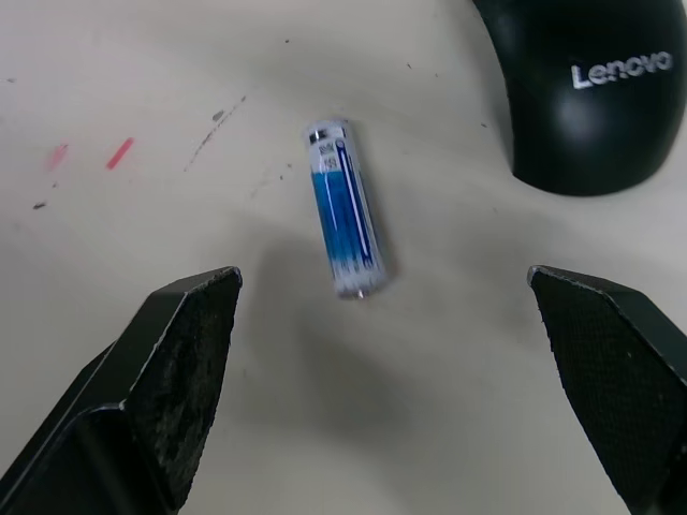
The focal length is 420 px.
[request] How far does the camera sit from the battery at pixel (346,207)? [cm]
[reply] 11.7
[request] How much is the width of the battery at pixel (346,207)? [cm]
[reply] 1.4
